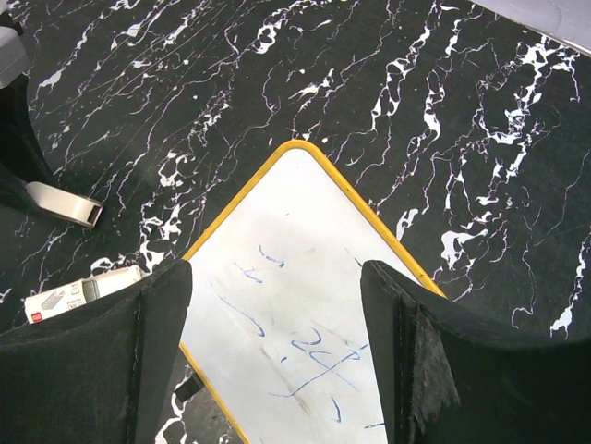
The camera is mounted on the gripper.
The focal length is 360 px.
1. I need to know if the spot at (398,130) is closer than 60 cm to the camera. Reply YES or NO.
YES
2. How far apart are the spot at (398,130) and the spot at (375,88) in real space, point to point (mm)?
58 mm
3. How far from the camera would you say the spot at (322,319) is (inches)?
10.1 in
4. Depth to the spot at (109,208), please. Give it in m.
0.379 m
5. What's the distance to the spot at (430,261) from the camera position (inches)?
14.4 in
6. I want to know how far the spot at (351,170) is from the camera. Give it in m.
0.389 m
